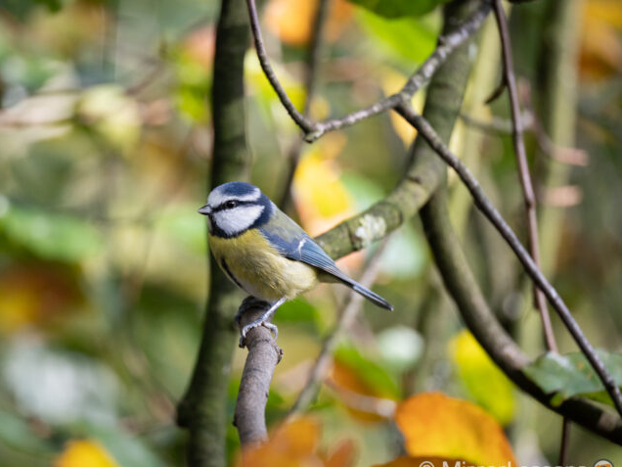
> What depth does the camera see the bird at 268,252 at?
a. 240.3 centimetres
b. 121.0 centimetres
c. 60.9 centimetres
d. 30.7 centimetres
c
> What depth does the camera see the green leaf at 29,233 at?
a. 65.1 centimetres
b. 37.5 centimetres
a
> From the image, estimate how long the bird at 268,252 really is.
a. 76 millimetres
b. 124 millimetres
b
